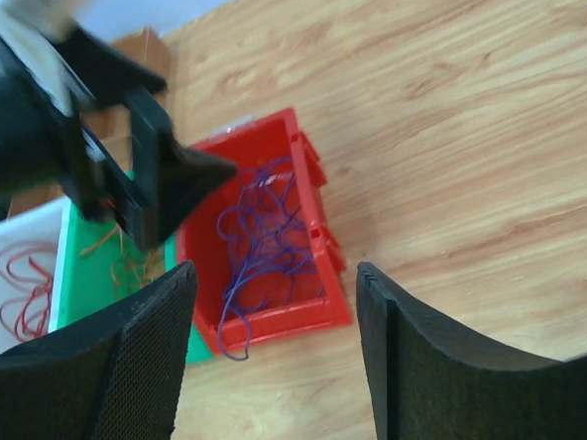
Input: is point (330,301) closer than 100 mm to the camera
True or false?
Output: False
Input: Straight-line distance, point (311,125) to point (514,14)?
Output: 222 mm
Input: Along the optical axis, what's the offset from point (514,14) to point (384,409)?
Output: -304 mm
